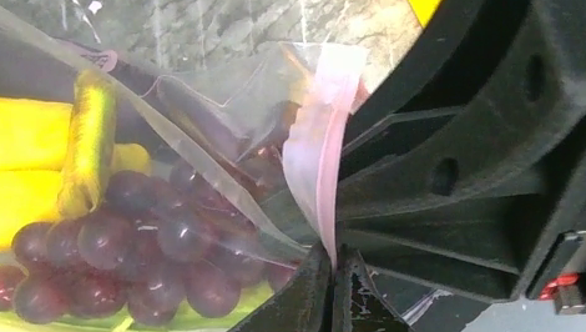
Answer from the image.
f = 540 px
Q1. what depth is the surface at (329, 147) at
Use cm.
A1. Depth: 14.7 cm.

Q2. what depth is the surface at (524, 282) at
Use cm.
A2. Depth: 13.7 cm.

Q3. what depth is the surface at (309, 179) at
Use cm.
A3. Depth: 14.8 cm.

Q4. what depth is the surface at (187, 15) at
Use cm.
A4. Depth: 37.6 cm.

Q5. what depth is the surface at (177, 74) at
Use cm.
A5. Depth: 37.5 cm.

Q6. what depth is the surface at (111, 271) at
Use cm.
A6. Depth: 21.5 cm.

